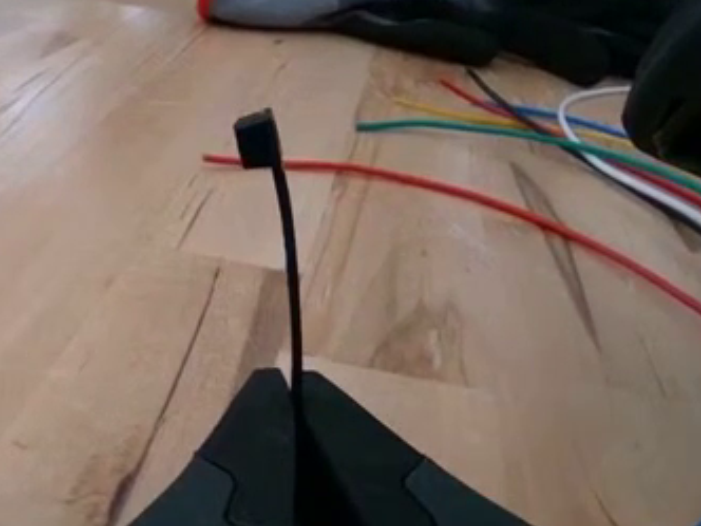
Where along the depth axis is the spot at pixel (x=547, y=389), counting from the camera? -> I'd say 152 mm.
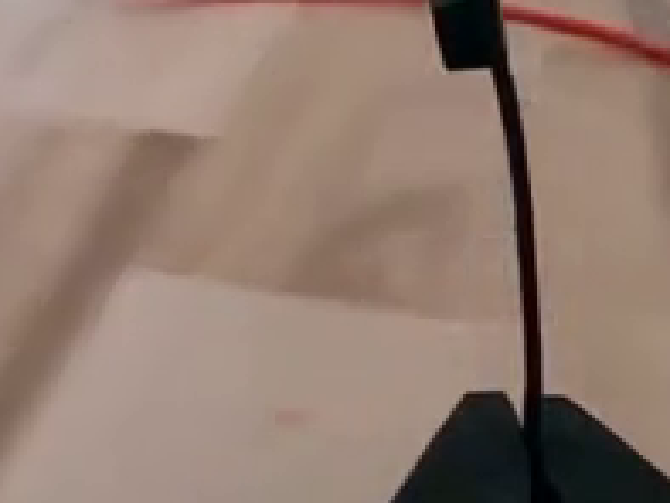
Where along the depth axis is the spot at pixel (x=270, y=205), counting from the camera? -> I'd say 153 mm.
